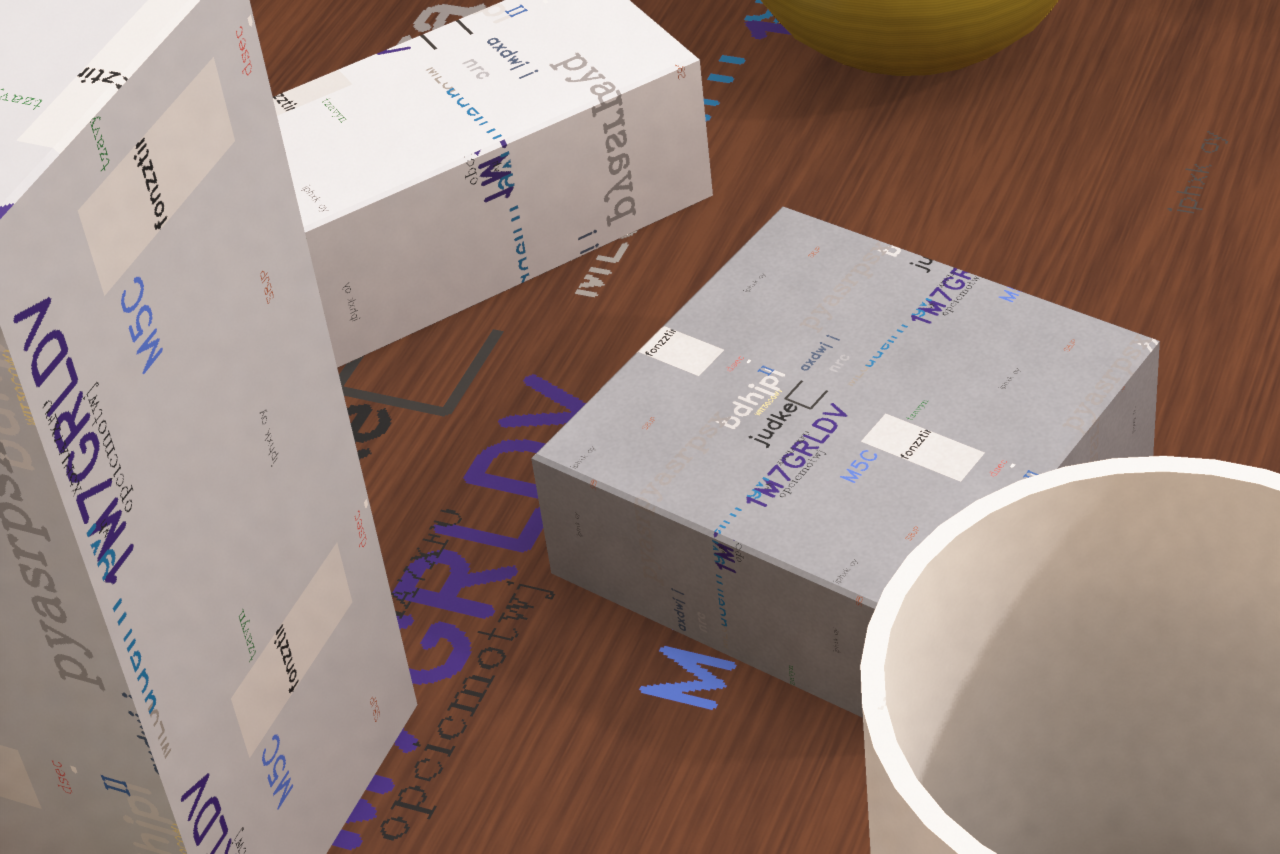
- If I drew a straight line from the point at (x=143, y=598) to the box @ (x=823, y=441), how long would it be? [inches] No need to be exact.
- Roughly 5 inches
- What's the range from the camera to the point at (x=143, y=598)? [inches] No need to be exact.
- Roughly 14 inches
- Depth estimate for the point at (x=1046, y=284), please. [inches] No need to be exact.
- Roughly 21 inches
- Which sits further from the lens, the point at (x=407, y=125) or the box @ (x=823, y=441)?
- The point at (x=407, y=125)
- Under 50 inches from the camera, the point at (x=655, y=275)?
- Yes
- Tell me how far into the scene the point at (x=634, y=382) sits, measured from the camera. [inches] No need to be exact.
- Roughly 18 inches
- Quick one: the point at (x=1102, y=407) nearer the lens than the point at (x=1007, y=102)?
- Yes
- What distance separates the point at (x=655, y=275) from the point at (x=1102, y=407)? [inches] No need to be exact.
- Roughly 5 inches
